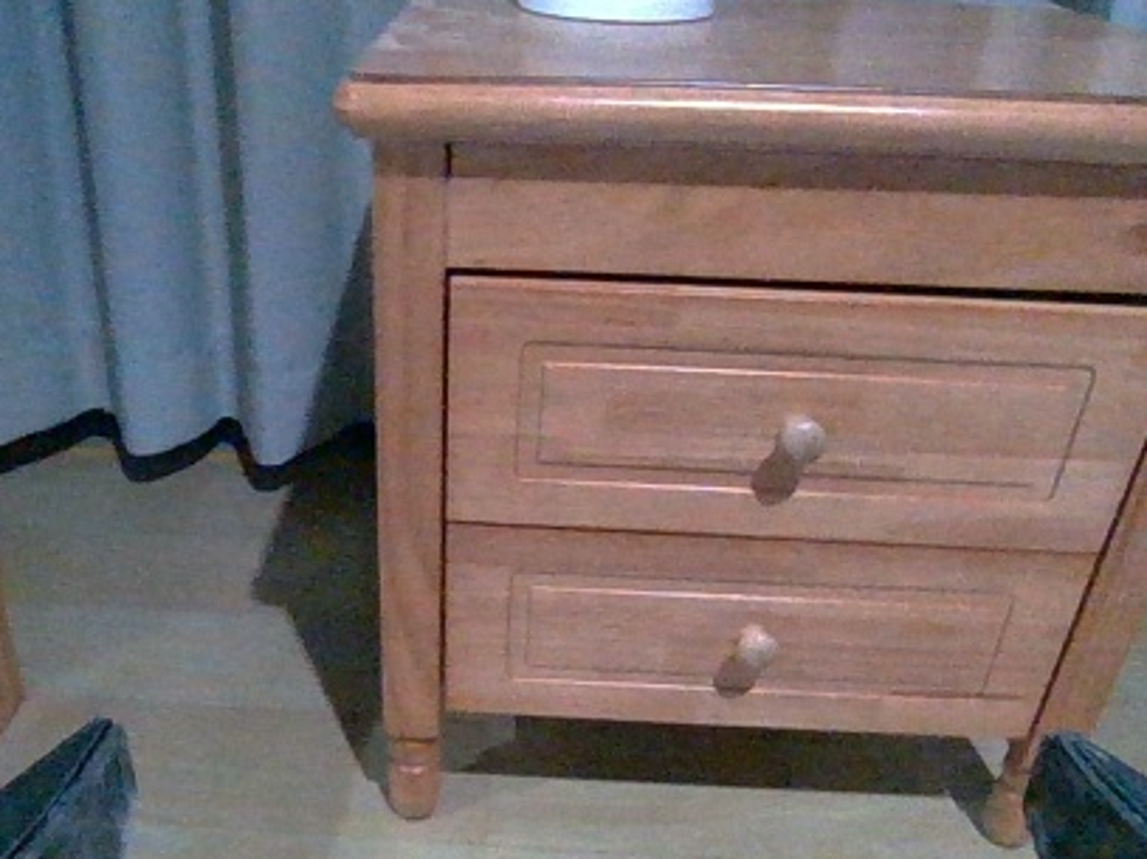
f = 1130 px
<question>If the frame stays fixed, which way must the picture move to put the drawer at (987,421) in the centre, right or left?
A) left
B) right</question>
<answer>A) left</answer>
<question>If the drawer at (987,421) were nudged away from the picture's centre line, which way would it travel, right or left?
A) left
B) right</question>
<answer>B) right</answer>
